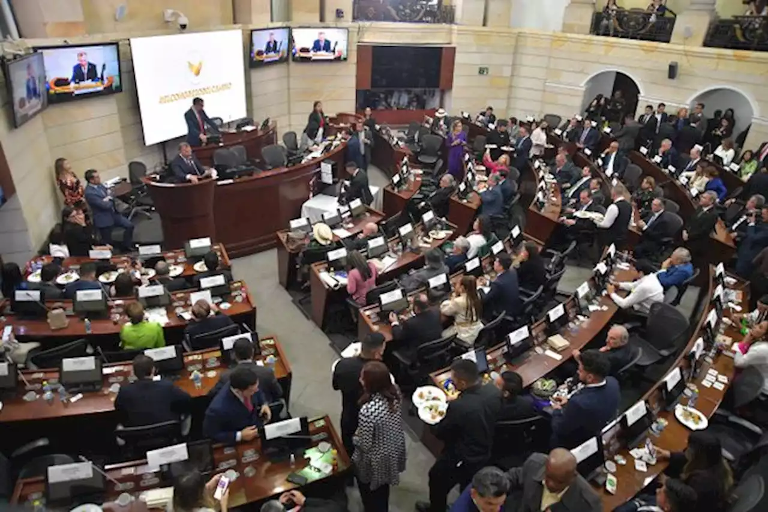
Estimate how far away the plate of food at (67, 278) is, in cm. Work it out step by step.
Edges: (56, 282), (78, 273)
Actual span ≈ 29.6 cm
Span in the image = sqrt((78 - 56)^2 + (282 - 273)^2) = 24 px
Focal length ≈ 560 px
Distance from the camera = focal length * actual span / span in the image = 560 * 29.6 / 24 = 690.7 cm
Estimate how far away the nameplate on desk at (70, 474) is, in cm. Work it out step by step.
Edges: (47, 475), (93, 469)
Actual span ≈ 32.6 cm
Span in the image = sqrt((93 - 47)^2 + (475 - 469)^2) = 46 px
Distance from the camera = focal length * actual span / span in the image = 560 * 32.6 / 46 = 396.9 cm
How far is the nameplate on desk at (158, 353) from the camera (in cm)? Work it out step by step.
Edges: (144, 355), (176, 349)
Actual span ≈ 30.7 cm
Span in the image = sqrt((176 - 144)^2 + (355 - 349)^2) = 33 px
Distance from the camera = focal length * actual span / span in the image = 560 * 30.7 / 33 = 521.0 cm
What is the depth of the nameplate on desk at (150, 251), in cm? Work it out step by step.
Edges: (138, 251), (161, 249)
Actual span ≈ 32.3 cm
Span in the image = sqrt((161 - 138)^2 + (251 - 249)^2) = 23 px
Distance from the camera = focal length * actual span / span in the image = 560 * 32.3 / 23 = 786.4 cm
